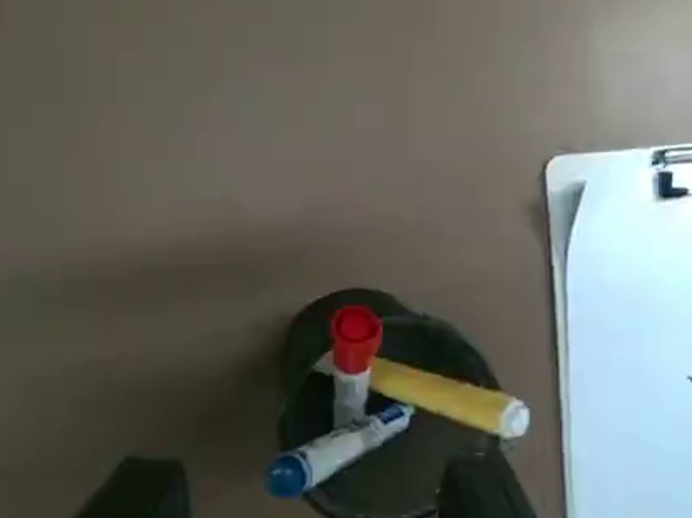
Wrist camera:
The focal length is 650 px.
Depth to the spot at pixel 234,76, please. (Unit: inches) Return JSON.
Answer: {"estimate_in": 12.8}
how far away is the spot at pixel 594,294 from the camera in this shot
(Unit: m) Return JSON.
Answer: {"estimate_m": 0.358}
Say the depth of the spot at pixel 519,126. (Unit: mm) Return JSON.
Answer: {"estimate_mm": 347}
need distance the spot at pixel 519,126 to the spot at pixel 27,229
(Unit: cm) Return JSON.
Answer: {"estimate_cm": 25.6}
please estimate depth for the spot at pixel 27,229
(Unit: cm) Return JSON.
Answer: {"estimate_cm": 31.7}
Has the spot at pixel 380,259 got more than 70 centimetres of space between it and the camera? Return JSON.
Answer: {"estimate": false}
